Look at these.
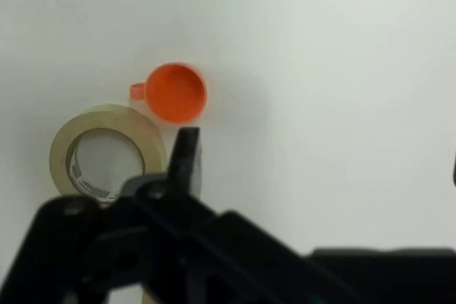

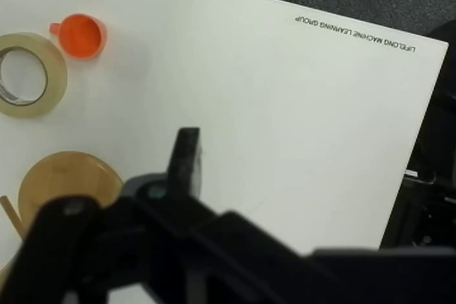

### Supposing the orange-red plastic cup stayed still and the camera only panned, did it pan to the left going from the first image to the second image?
no

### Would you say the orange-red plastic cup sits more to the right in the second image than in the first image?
no

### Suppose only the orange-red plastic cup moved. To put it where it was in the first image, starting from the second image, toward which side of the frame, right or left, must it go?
right

